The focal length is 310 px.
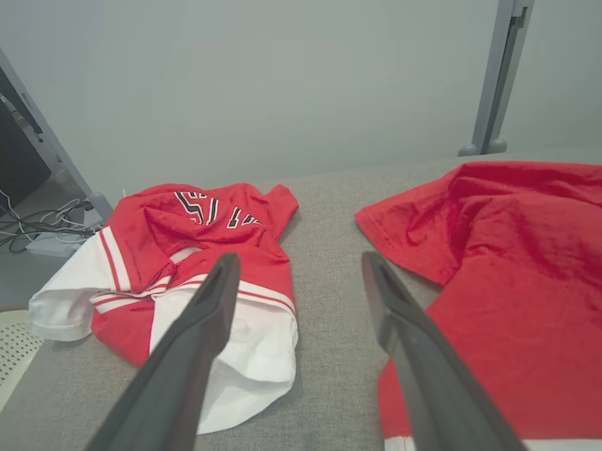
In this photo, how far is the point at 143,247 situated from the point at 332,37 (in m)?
0.51

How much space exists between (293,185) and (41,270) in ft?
3.67

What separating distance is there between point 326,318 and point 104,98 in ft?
2.28

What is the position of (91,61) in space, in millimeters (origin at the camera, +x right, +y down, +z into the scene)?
(-415, -328, 616)

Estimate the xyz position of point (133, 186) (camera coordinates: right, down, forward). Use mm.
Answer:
(-429, -100, 797)

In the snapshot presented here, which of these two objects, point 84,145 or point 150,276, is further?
point 84,145

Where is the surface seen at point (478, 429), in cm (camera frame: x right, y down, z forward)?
(3.2, 3.6, 5.1)

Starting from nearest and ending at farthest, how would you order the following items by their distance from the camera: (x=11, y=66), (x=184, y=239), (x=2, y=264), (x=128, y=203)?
(x=184, y=239) < (x=128, y=203) < (x=11, y=66) < (x=2, y=264)

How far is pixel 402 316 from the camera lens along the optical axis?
0.08 m

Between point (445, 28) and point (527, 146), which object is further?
point (527, 146)

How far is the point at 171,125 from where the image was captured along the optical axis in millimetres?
696

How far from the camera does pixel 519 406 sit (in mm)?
169

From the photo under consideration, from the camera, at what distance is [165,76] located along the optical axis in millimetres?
632

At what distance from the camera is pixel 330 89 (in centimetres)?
64.0

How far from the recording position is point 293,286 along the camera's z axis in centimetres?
28.2

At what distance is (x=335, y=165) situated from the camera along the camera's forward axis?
2.445 feet

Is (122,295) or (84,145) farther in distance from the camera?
(84,145)

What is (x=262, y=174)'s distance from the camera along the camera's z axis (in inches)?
30.07

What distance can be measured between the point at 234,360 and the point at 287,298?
0.228ft

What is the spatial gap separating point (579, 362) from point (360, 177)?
0.31 meters

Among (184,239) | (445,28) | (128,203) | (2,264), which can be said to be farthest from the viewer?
(2,264)

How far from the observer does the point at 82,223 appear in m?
1.20

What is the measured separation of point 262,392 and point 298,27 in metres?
0.61
